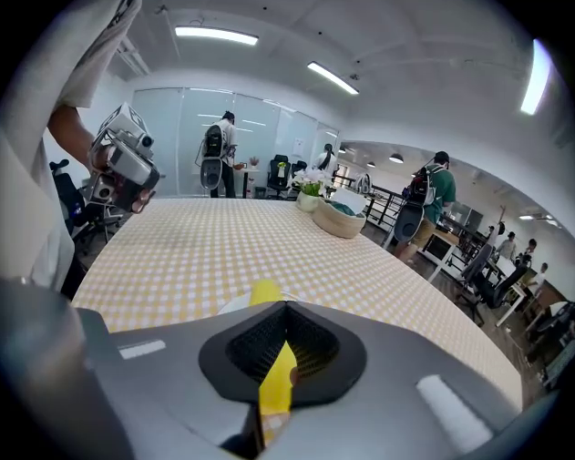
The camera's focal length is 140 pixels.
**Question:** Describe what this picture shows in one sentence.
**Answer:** A wide-angle view from a gripper looks across a table holding a basket and a vase of flowers, with a person holding a device on the left and other people further back in a large room.

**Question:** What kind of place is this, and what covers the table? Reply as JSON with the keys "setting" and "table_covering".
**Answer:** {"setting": "open office or workspace", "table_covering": "checked tablecloth"}

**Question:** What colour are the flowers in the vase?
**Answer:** White, with green leaves

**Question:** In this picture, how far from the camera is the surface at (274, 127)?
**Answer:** About 281.8 cm from the camera.

